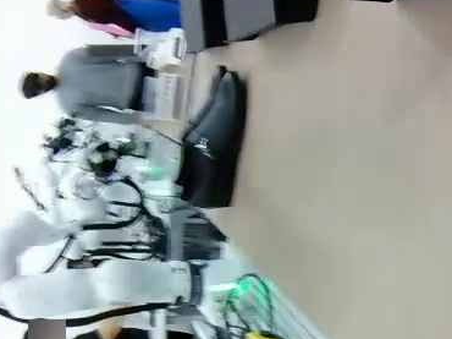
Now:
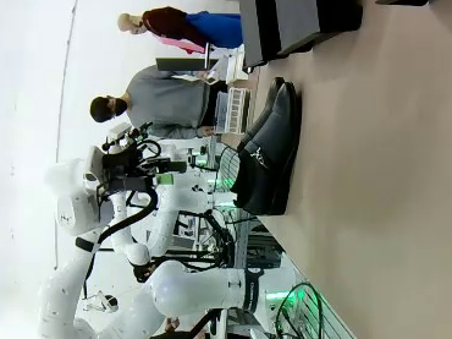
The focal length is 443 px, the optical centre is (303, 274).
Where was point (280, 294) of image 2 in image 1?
[225, 286]
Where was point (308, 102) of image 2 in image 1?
[255, 91]
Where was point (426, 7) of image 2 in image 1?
[394, 5]
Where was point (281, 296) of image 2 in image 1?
[227, 288]
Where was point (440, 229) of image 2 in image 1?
[410, 227]
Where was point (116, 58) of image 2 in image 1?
[45, 46]
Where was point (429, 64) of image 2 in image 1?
[395, 60]
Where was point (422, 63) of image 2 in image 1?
[387, 58]
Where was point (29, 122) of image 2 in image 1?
out of view
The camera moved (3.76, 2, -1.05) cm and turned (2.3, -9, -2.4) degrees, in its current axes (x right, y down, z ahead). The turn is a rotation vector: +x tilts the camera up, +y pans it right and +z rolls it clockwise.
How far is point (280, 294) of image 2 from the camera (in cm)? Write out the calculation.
Same point in image 1: (225, 286)
Lens distortion: small
Corrected for the turn = (225, 286) rotated by (-2.3, 9, 2.4) degrees = (294, 302)
Parallax in x = 294 - 280 = 14 px
Pixels from centre = 294 - 303 = -9 px
Depth = (focal length * move right - pixels from centre * move ahead) / parallax = (443 * 3.76 - (-9) * (-1.05)) / 14 = (1665.68 - 9.45) / 14 = 1656.23 / 14 = 118.3 cm
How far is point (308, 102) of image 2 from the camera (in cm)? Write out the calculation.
Same point in image 1: (255, 91)
Lens distortion: too large to triangulate
Depth ≈ 78.4 cm
